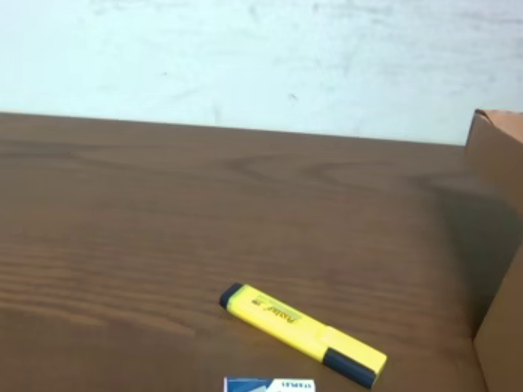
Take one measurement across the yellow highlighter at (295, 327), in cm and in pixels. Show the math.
Real span ≈ 11.3 cm
Opposite edges: (228, 290), (379, 373)
Span in the image = sqrt((379 - 228)^2 + (373 - 290)^2) = 172 px
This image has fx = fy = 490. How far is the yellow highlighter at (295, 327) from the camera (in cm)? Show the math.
Distance = focal length * real span / span in the image = 490 * 11.3 / 172 = 32.2 cm
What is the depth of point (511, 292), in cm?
28.5
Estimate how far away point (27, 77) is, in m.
0.599
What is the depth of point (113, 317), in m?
0.340
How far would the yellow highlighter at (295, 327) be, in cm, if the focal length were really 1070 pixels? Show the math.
Distance = focal length * real span / span in the image = 1070 * 11.3 / 172 = 70.3 cm
